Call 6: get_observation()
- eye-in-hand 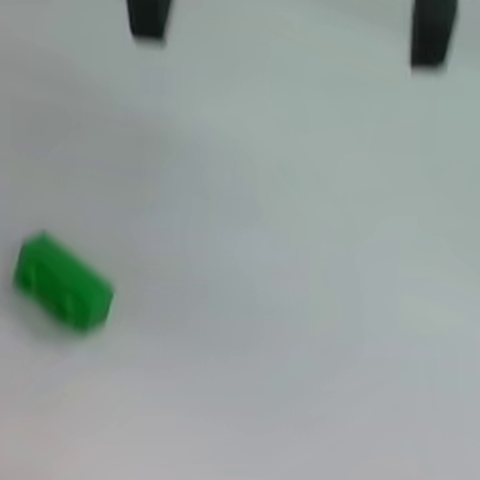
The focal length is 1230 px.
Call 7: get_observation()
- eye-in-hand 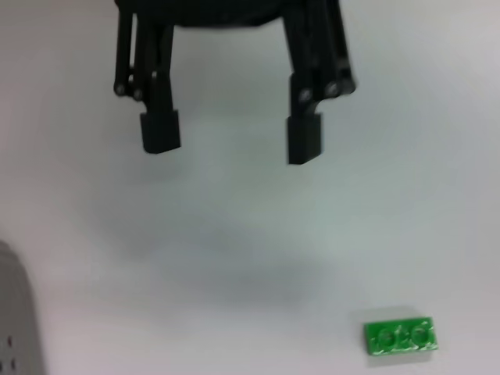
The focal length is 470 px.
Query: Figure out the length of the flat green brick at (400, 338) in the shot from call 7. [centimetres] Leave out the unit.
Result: 3.3
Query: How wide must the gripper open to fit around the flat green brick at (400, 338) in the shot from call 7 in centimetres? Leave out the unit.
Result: 1.6
